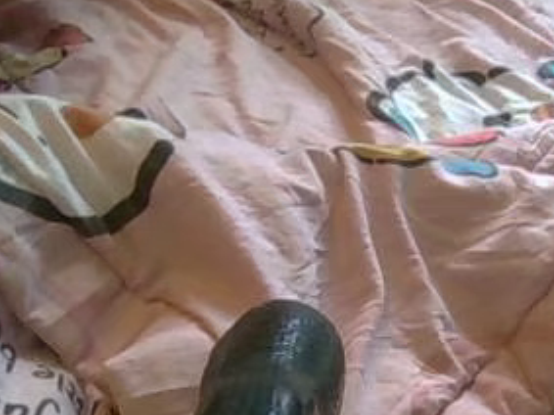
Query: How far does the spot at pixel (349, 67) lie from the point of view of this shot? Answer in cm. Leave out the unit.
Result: 66.1
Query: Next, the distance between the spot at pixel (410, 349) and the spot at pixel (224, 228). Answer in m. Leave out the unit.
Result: 0.115
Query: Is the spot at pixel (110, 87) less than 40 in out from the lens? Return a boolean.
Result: True
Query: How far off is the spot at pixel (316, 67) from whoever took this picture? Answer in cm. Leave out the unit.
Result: 67.9
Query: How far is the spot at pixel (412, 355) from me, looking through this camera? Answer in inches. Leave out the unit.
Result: 16.0
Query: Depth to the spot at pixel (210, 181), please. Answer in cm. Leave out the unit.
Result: 41.5
